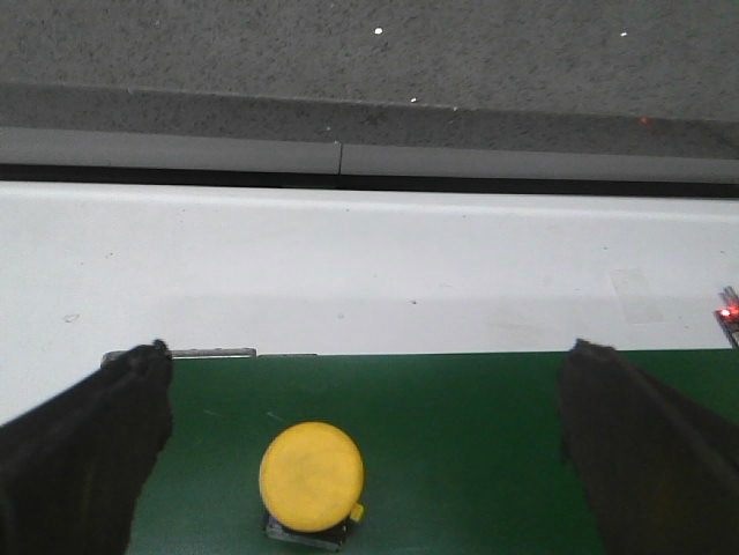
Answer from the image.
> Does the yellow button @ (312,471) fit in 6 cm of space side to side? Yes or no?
yes
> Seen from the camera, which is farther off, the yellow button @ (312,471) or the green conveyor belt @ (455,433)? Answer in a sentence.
Between the green conveyor belt @ (455,433) and the yellow button @ (312,471), the one that lies farther from the camera is the green conveyor belt.
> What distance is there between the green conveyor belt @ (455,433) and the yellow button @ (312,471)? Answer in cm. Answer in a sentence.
The segment joining the green conveyor belt @ (455,433) and the yellow button @ (312,471) has a length of 10.0 cm.
